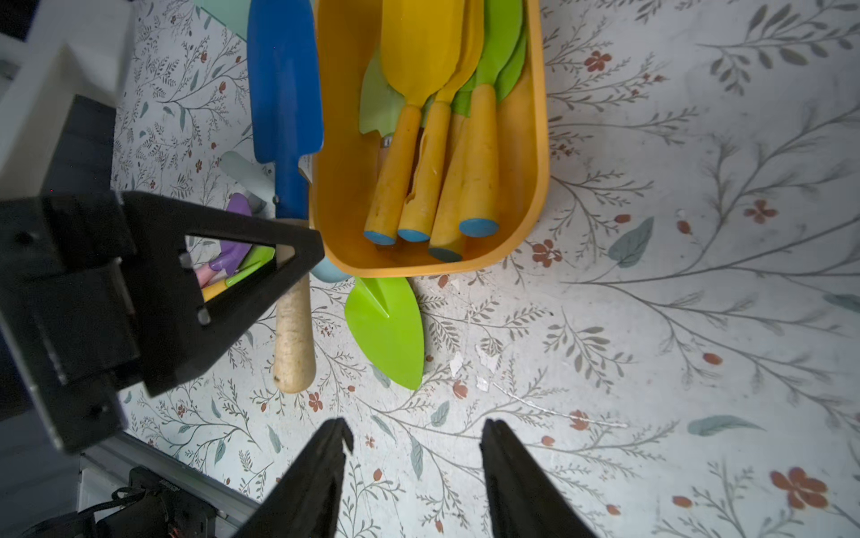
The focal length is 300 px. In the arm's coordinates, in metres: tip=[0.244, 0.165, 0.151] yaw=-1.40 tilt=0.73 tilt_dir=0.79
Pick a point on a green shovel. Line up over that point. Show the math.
Green shovel: pixel (389, 333)
Where the gripper would land: (508, 357)
Gap right in the picture ~ -0.101 m
Gap up in the picture ~ 0.011 m
Picture right, in the arm's axes = (cos(yaw), sin(yaw)) = (cos(-1.40), sin(-1.40)) = (0.170, -0.985)
Picture up, in the arm's axes = (-sin(yaw), cos(yaw)) = (0.985, 0.170)
Move = gap right * picture right + gap up * picture up = -0.101 * (0.170, -0.985) + 0.011 * (0.985, 0.170) = (-0.006, 0.101) m
New position = tip + move = (0.244, 0.165) + (-0.006, 0.101) = (0.238, 0.266) m
Distance to move = sqrt((-0.006)**2 + 0.101**2) = 0.101 m
Lined up before moving (within 0.02 m)? 0.101 >= 0.02, so no
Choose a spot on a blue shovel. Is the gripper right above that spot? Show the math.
Blue shovel: pixel (285, 93)
Where the gripper would land: (508, 357)
Gap right in the picture ~ -0.090 m
Gap up in the picture ~ 0.143 m
Picture right, in the arm's axes = (cos(yaw), sin(yaw)) = (cos(-1.40), sin(-1.40)) = (0.170, -0.985)
Picture up, in the arm's axes = (-sin(yaw), cos(yaw)) = (0.985, 0.170)
Move = gap right * picture right + gap up * picture up = -0.090 * (0.170, -0.985) + 0.143 * (0.985, 0.170) = (0.126, 0.113) m
New position = tip + move = (0.244, 0.165) + (0.126, 0.113) = (0.370, 0.278) m
Distance to move = sqrt(0.126**2 + 0.113**2) = 0.169 m
Lined up (within 0.02 m)? 0.169 >= 0.02, so no
